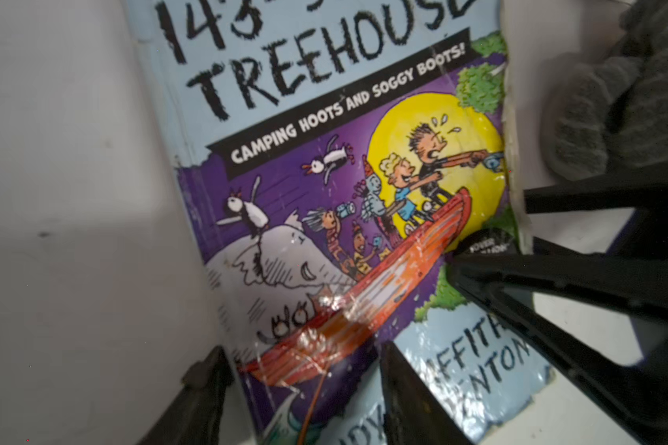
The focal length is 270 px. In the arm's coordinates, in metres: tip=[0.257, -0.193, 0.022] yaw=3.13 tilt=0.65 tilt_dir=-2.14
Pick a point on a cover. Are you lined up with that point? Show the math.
Cover: at (327, 82)
Going straight down, the gripper lands at: (301, 354)
Gap right in the picture: about 0.006 m
Gap up in the picture: about 0.092 m
Picture right, in the arm's axes = (cos(yaw), sin(yaw)) = (cos(3.13), sin(3.13)) = (-1.000, 0.012)
Picture up, in the arm's axes = (-sin(yaw), cos(yaw)) = (-0.012, -1.000)
Move = gap right * picture right + gap up * picture up = 0.006 * (-1.000, 0.012) + 0.092 * (-0.012, -1.000) = (-0.007, -0.092) m
New position = tip + move = (0.257, -0.193) + (-0.007, -0.092) = (0.250, -0.285) m
Distance to move = sqrt((-0.007)^2 + (-0.092)^2) = 0.092 m
Lined up (within 0.02 m)? 0.092 >= 0.02, so no
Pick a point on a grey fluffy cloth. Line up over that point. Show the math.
Grey fluffy cloth: at (611, 123)
Going straight down, the gripper lands at: (301, 354)
Gap right in the picture: about 0.184 m
Gap up in the picture: about 0.098 m
Picture right, in the arm's axes = (cos(yaw), sin(yaw)) = (cos(3.13), sin(3.13)) = (-1.000, 0.012)
Picture up, in the arm's axes = (-sin(yaw), cos(yaw)) = (-0.012, -1.000)
Move = gap right * picture right + gap up * picture up = 0.184 * (-1.000, 0.012) + 0.098 * (-0.012, -1.000) = (-0.185, -0.096) m
New position = tip + move = (0.257, -0.193) + (-0.185, -0.096) = (0.072, -0.289) m
Distance to move = sqrt((-0.185)^2 + (-0.096)^2) = 0.208 m
Lined up before the move (within 0.02 m)? 0.208 >= 0.02, so no
